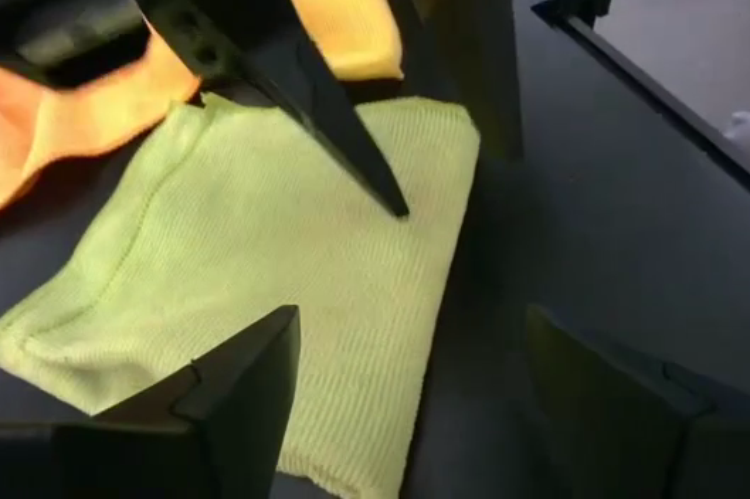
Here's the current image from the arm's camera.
[request] How far must I translate sideways so my jaws align with the lime green towel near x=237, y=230? No need to be exact. Tell me briefly.
[reply] My estimate is 0.07 m to the left.
[request] What's the forward offset of the lime green towel from the fingertips along the tool axis? No need to be exact. Tell me briefly.
[reply] The lime green towel: 0.09 m.
